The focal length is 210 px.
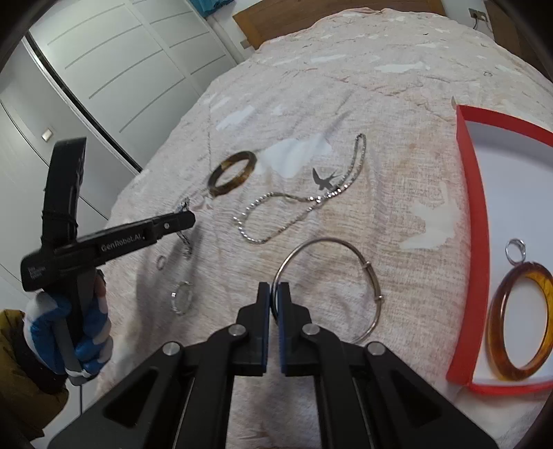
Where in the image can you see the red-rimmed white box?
[474, 214]

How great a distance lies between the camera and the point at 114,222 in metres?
0.464

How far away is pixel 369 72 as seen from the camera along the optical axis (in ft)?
0.952

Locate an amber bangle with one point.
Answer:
(518, 321)

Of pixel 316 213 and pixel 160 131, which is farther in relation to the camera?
pixel 160 131

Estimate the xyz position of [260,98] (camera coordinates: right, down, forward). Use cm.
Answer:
(-2.9, -29.9, 40.7)

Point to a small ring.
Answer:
(516,249)

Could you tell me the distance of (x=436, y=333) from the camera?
0.269 feet

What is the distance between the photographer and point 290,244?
163 millimetres

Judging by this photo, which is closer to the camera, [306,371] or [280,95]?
[306,371]

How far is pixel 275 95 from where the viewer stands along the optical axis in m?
0.374

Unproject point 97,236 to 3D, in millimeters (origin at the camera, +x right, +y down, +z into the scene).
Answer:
(-117, 2, 106)

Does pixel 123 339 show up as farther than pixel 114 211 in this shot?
No

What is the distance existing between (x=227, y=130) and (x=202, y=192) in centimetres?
17.6

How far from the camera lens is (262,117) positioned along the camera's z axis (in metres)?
0.330

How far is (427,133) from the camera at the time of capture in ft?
0.493

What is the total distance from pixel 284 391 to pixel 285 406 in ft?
0.037

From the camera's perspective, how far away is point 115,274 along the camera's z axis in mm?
313

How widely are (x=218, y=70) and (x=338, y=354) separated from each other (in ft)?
6.268

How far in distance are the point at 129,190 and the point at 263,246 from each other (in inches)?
23.02

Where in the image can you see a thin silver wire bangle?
[331, 286]
